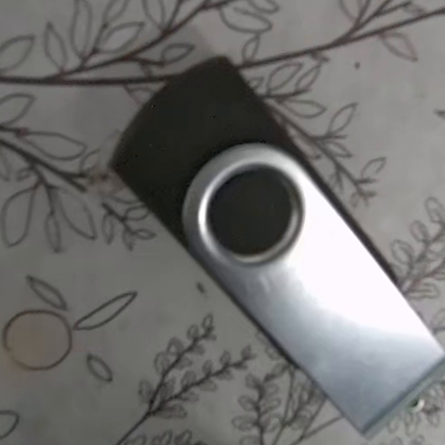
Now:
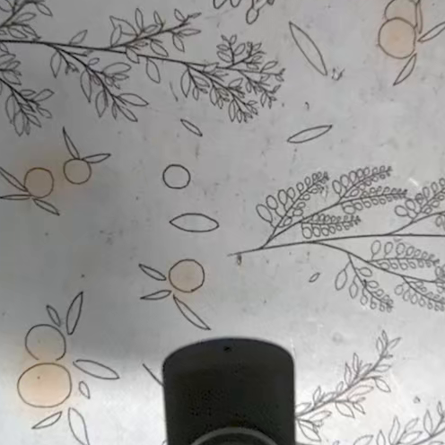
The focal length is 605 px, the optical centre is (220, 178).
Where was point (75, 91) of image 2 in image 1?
out of view
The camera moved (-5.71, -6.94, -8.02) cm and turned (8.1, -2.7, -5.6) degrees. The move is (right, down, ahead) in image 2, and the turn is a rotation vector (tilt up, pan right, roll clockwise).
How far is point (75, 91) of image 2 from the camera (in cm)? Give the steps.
Same point in image 1: out of view, so can't triangulate
Estimated depth ~ 13.7 cm
